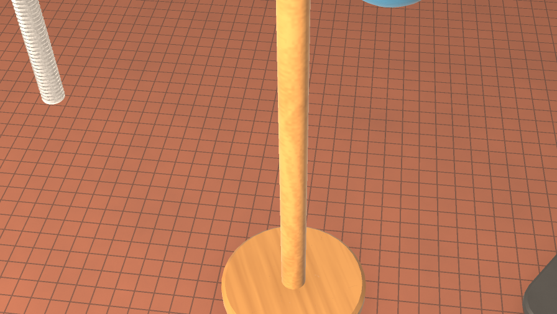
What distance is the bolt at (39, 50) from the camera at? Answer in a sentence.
Measured from the camera, the bolt at (39, 50) is 362 mm away.
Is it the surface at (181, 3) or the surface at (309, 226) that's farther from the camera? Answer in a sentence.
Of the surface at (181, 3) and the surface at (309, 226), the one sitting further away is the surface at (181, 3).
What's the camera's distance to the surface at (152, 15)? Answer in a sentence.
The z-distance from the camera to the surface at (152, 15) is 853 mm.
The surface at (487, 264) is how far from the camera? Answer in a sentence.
As far as I can tell, the surface at (487, 264) is 604 mm from the camera.
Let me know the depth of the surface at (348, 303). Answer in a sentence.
The photo places the surface at (348, 303) at a depth of 564 mm.
